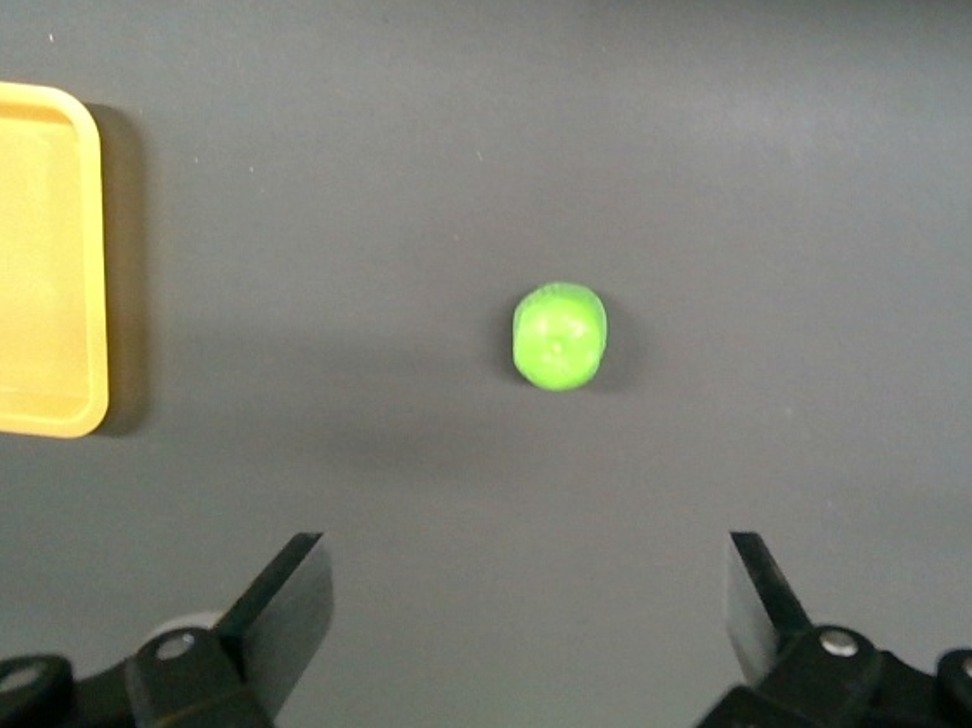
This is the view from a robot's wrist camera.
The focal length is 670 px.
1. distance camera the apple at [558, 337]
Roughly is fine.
45 cm
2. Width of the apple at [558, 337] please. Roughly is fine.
7 cm
